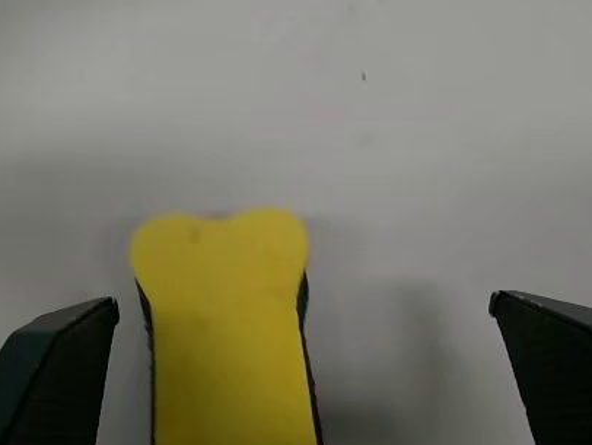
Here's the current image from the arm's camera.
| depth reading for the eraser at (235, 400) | 100 mm. |
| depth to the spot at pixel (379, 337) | 124 mm. |
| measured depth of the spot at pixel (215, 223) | 119 mm. |
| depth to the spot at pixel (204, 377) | 102 mm. |
